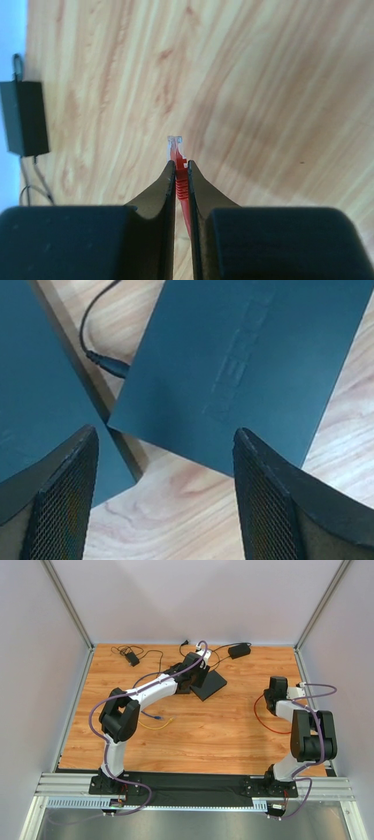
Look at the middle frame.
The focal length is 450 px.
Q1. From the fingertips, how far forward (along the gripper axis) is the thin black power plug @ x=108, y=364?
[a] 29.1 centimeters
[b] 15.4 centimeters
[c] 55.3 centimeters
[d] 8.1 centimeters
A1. [d] 8.1 centimeters

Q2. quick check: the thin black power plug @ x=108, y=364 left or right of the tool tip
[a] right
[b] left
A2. [b] left

